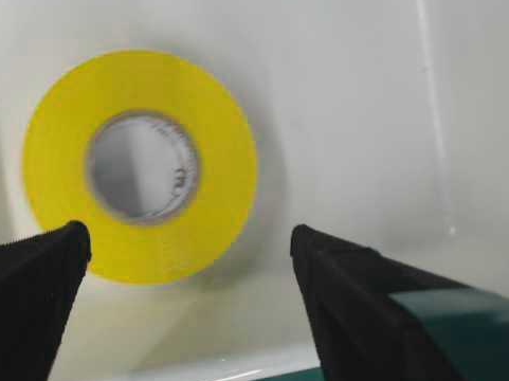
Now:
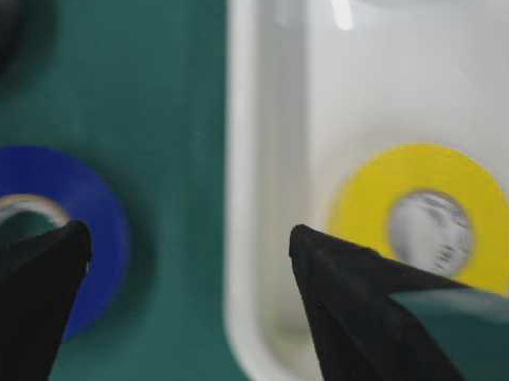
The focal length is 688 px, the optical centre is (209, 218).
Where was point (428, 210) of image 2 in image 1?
[153, 128]
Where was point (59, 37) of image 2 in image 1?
out of view
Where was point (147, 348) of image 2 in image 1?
out of view
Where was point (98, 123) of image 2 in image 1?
out of view
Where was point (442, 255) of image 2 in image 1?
[178, 181]
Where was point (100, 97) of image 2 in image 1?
out of view
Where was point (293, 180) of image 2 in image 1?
out of view
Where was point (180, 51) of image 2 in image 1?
out of view
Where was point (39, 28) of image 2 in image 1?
out of view
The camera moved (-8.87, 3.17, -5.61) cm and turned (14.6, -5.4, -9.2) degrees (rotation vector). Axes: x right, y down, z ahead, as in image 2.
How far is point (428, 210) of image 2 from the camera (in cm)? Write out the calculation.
Same point in image 1: (153, 128)
Lens distortion: small
Without the rotation = (153, 128) rotated by (-14.6, 5.4, 9.2) degrees = (219, 301)
Disparity in x = 219 - 428 = -209 px
Pixels from centre = 219 - 209 = 10 px
Depth = (focal length * move right - pixels from centre * move ahead) / disparity = (688 * (-8.87) - 10 * (-5.61)) / (-209) = (-6102.56 - (-56.1)) / (-209) = -6046.46 / (-209) = 28.9 cm
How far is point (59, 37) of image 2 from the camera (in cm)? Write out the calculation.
Same point in image 1: out of view, so can't triangulate
Estimated depth ≈ 28.9 cm
